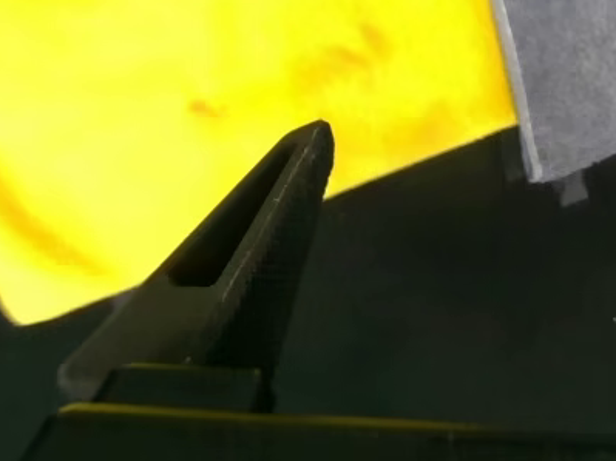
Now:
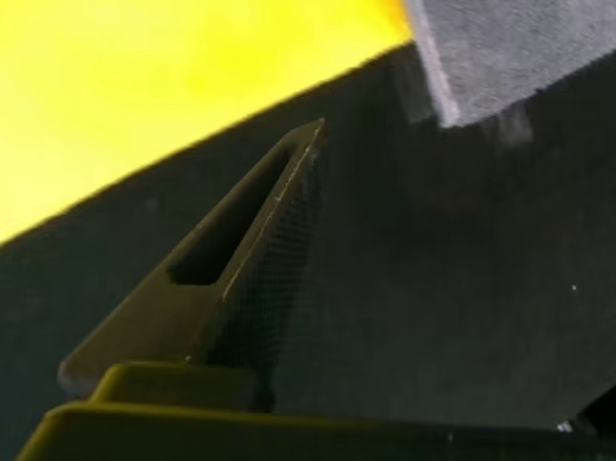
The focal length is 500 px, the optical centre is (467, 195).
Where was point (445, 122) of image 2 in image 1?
[533, 178]
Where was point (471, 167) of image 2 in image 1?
[546, 213]
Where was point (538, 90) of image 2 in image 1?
[594, 162]
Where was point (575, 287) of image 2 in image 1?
[615, 319]
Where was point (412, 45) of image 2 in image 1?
[517, 127]
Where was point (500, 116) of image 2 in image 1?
[567, 182]
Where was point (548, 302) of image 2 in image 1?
[595, 327]
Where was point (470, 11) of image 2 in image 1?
[554, 109]
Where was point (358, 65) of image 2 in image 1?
[480, 137]
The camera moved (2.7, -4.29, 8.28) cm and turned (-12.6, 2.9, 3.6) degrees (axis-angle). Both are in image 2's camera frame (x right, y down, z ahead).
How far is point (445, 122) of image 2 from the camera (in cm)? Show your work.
Match in image 1: (533, 178)
Lens distortion: small
Without the rotation = (533, 178) rotated by (12.6, -2.9, -3.6) degrees = (504, 62)
Disparity in y = 62 - 122 = -60 px
Pixels from centre = 62 - 195 = -133 px
Depth = (focal length * move down - pixels from centre * move ahead) / disparity = (500 * (-4.29) - (-133) * 8.28) / (-60) = (-2145 - (-1101.24)) / (-60) = -1043.76 / (-60) = 17.4 cm
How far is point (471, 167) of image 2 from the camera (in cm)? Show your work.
Match in image 1: (546, 213)
Lens distortion: small
Without the rotation = (546, 213) rotated by (12.6, -2.9, -3.6) degrees = (519, 98)
Disparity in y = 98 - 167 = -69 px
Pixels from centre = 98 - 195 = -97 px
Depth = (focal length * move down - pixels from centre * move ahead) / disparity = (500 * (-4.29) - (-97) * 8.28) / (-69) = (-2145 - (-803.16)) / (-69) = -1341.84 / (-69) = 19.4 cm
